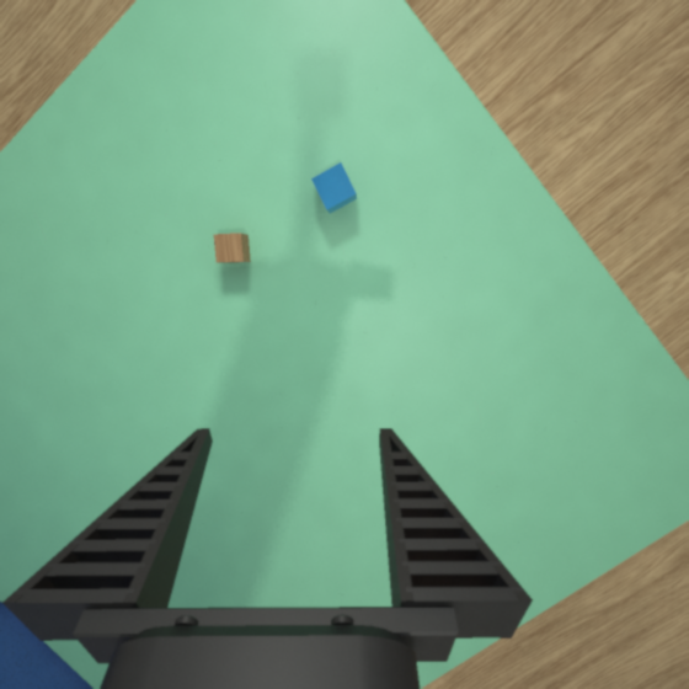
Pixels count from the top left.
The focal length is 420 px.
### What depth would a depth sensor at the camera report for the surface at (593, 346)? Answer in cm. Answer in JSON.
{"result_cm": 41.3}

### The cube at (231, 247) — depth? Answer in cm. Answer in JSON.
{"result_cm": 38.8}

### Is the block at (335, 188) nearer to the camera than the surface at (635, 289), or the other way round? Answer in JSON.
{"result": "block at (335, 188)"}

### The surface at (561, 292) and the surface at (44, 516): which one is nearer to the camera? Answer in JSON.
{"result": "surface at (561, 292)"}

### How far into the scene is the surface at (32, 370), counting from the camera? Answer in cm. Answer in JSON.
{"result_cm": 44.9}

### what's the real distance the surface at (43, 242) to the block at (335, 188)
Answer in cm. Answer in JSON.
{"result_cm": 30.1}

